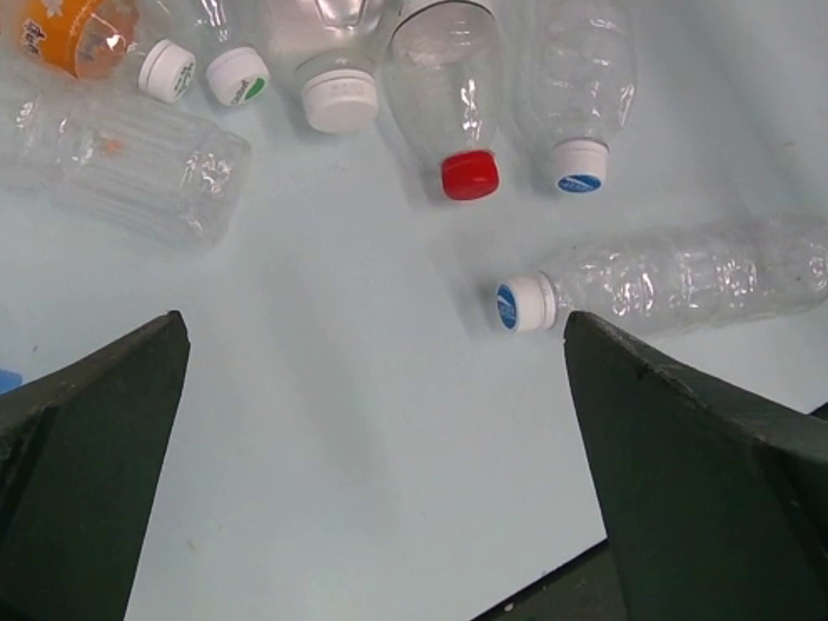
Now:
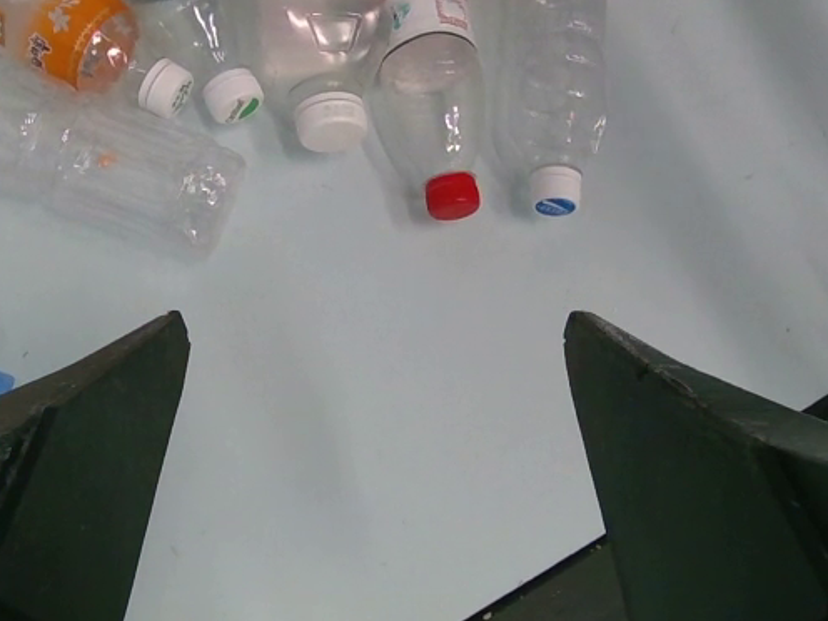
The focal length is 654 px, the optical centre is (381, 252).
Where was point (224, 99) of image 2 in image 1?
[228, 80]
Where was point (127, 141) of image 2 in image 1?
[127, 129]
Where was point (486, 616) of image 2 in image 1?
[507, 608]
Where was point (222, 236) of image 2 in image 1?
[231, 223]
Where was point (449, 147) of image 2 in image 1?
[466, 124]
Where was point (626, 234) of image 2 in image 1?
[657, 209]
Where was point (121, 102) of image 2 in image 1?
[120, 88]
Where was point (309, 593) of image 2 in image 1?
[327, 586]
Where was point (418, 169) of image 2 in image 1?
[433, 146]
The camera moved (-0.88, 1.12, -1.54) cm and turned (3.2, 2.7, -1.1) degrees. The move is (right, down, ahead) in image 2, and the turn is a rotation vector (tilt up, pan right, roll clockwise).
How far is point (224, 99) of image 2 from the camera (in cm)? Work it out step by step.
Same point in image 1: (228, 80)
Lens distortion: small
Corrected for the turn = (228, 80) rotated by (-3.2, -2.7, 1.1) degrees = (200, 114)
Parallax in x = 200 - 224 = -24 px
Pixels from centre = 200 - 381 = -181 px
Depth = (focal length × move right - pixels from centre × move ahead) / parallax = (654 × (-0.88) - (-181) × (-1.54)) / (-24) = (-575.52 - 278.74) / (-24) = -854.26 / (-24) = 35.6 cm
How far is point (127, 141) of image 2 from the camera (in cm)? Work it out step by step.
Same point in image 1: (127, 129)
Lens distortion: small
Corrected for the turn = (127, 129) rotated by (-3.2, -2.7, 1.1) degrees = (95, 159)
Parallax in x = 95 - 127 = -32 px
Pixels from centre = 95 - 381 = -286 px
Depth = (focal length × move right - pixels from centre × move ahead) / parallax = (654 × (-0.88) - (-286) × (-1.54)) / (-32) = (-575.52 - 440.44) / (-32) = -1015.96 / (-32) = 31.7 cm
